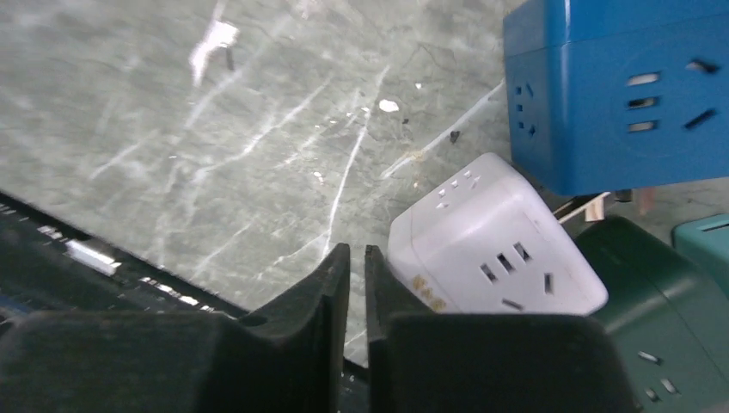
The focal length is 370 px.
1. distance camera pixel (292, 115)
17.2 cm.
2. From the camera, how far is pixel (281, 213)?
Approximately 18.7 cm.
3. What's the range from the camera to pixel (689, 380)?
Around 12.2 cm.
